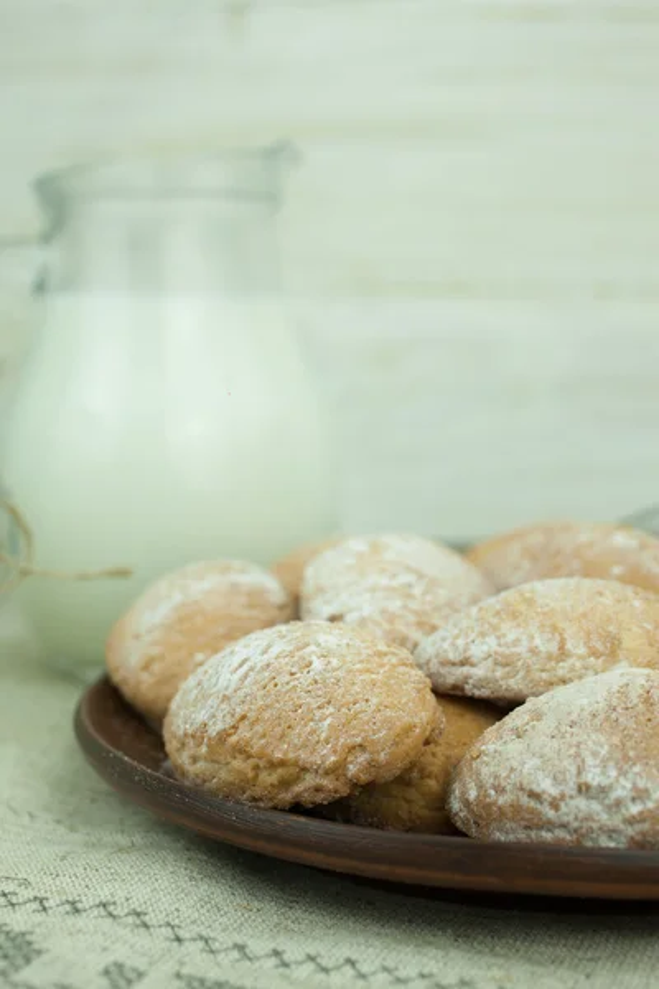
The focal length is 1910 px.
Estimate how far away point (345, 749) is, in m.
0.465
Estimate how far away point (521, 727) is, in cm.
46.5
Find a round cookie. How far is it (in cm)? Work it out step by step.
Location: (300, 717)
Edge pixels: (165, 737), (432, 698)
Apparent size = sqrt((432 - 165)^2 + (737 - 698)^2) = 270 px
Real size: about 6.8 cm
Distance from the camera = focal length * real size / apparent size = 1910 * 6.8 / 270 = 48.1 cm
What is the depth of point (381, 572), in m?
0.573
